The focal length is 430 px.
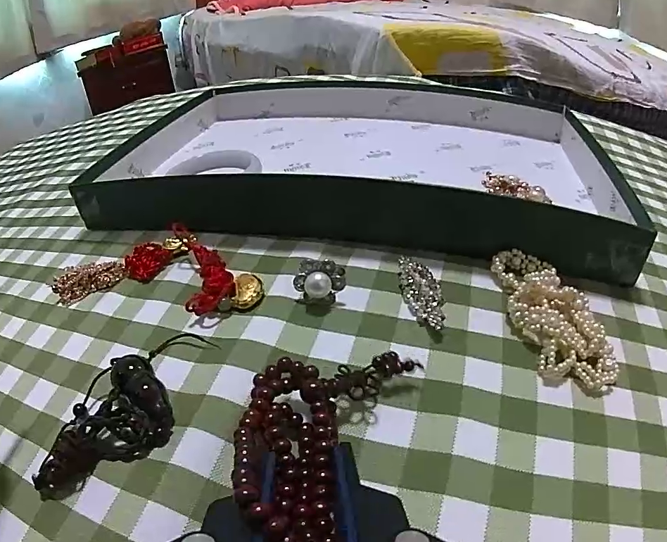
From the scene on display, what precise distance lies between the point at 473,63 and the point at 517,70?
9.2 centimetres

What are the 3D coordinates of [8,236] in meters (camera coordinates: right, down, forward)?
(-0.258, -0.042, 0.278)

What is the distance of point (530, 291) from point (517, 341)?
21mm

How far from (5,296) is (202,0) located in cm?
246.9

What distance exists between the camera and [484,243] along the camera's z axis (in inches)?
7.73

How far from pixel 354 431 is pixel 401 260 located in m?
0.086

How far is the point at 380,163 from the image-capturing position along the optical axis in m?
0.292

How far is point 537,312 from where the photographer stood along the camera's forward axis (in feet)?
0.511

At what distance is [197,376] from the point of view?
15.2cm

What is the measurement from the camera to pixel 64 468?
0.375 ft

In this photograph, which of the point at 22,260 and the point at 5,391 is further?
the point at 22,260

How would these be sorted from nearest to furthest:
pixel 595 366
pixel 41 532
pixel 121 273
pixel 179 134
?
pixel 41 532 → pixel 595 366 → pixel 121 273 → pixel 179 134

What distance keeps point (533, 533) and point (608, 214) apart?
20.1cm

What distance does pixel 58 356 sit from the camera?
16.5 centimetres

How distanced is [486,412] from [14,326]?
0.231m

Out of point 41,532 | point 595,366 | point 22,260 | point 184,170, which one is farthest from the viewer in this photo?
point 184,170

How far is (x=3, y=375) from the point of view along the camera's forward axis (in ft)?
0.518

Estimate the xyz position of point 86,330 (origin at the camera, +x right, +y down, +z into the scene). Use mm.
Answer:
(-116, 24, 178)

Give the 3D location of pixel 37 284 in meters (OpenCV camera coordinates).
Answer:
(-0.175, 0.000, 0.215)

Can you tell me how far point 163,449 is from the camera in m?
0.127

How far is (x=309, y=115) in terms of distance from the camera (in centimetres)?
39.0

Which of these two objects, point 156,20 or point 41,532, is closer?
point 41,532

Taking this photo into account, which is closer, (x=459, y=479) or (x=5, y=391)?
(x=459, y=479)
